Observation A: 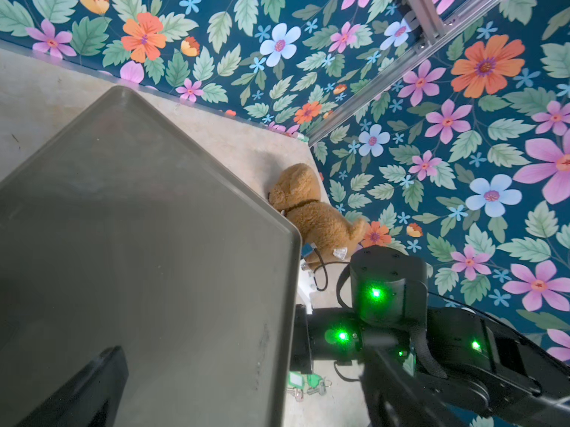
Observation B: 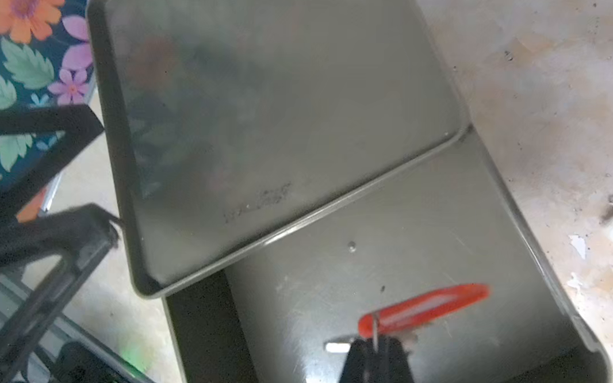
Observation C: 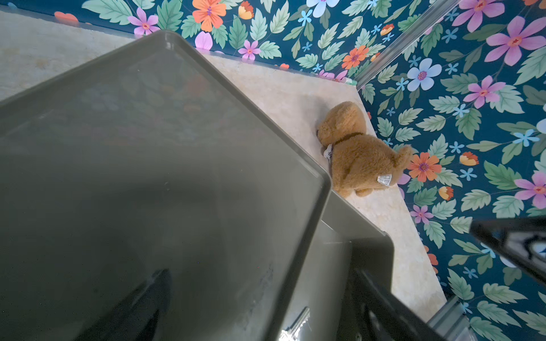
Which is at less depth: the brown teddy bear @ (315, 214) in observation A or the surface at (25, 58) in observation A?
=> the surface at (25, 58) in observation A
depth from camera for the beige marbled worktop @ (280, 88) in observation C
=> around 21.3 inches
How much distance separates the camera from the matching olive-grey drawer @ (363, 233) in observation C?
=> around 9.1 inches
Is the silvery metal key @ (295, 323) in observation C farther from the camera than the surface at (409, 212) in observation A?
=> no
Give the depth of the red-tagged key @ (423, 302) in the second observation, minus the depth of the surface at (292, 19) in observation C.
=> -10.0 inches
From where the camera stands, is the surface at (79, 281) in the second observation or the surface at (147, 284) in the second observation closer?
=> the surface at (79, 281) in the second observation
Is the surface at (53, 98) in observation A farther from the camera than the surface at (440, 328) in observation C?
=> yes
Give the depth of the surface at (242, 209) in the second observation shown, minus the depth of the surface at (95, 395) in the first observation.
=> 5.9 inches
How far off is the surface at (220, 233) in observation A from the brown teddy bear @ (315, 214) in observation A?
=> around 14.3 inches
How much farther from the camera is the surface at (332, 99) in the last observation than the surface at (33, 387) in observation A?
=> 21.4 inches
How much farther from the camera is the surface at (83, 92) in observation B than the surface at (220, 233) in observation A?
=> 19.1 inches
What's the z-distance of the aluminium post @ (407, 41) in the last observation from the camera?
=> around 23.9 inches
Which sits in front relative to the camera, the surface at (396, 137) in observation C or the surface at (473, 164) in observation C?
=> the surface at (473, 164) in observation C
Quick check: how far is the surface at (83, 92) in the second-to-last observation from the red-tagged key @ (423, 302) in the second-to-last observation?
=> around 25.8 inches
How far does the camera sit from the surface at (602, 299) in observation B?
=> around 11.9 inches
